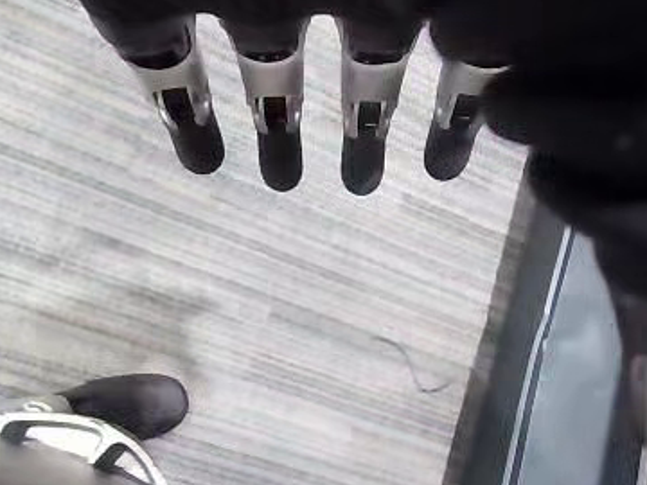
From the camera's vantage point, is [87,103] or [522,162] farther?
[522,162]

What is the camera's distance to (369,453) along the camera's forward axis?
1.944 ft

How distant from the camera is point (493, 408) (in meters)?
0.594

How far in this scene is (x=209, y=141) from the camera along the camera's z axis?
6.47 inches

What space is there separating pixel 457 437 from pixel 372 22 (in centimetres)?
60.7

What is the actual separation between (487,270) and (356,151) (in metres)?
0.555

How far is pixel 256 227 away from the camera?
630 mm

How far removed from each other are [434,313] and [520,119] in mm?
603

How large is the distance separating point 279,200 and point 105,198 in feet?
0.612

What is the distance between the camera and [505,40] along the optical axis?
6.5 cm

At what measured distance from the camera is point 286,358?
0.599 metres

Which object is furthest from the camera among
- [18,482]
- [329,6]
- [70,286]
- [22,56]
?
[22,56]

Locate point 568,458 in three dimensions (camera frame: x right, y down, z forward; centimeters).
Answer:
(24.5, 21.5, 51.5)

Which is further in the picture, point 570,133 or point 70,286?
point 70,286

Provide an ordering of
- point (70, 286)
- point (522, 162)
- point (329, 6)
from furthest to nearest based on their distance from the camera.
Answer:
point (522, 162), point (70, 286), point (329, 6)

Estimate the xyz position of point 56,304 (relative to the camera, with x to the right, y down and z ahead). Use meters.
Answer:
(-0.269, 0.064, 0.557)

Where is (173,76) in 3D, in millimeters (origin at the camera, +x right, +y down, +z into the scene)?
(-35, -38, 134)

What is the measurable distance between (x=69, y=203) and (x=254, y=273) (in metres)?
0.202

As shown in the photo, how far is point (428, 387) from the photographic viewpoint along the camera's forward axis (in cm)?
63.0

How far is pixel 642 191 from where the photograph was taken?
0.063m

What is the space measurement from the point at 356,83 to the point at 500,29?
0.085m

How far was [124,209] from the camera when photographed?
1.965 feet
